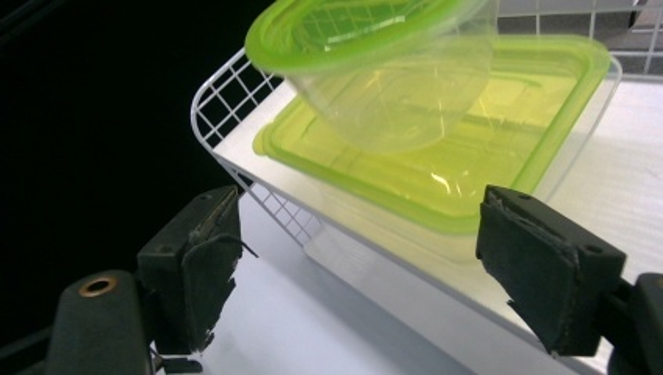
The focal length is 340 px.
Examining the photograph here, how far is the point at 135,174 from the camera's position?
1.053m

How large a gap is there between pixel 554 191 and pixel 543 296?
102 millimetres

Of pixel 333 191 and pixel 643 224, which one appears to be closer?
pixel 643 224

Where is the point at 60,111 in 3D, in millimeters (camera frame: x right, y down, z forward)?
(-718, -200, 894)

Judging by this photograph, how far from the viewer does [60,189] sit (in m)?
0.941

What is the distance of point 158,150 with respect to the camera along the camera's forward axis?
3.537 feet

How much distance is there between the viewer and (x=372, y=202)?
0.462ft

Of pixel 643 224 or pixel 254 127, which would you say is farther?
pixel 254 127

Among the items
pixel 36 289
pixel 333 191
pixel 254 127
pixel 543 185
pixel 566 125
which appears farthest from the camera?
pixel 36 289

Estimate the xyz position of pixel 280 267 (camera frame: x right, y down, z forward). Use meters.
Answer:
(-0.069, 0.112, 0.469)

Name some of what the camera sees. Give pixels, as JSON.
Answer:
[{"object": "square container", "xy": [469, 117]}]

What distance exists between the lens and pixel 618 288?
0.210 ft

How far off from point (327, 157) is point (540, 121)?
9.9cm

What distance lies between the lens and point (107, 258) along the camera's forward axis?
1074 millimetres

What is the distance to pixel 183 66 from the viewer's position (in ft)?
3.456

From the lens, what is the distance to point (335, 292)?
1.341ft

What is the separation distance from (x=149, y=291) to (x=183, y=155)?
1.169 m
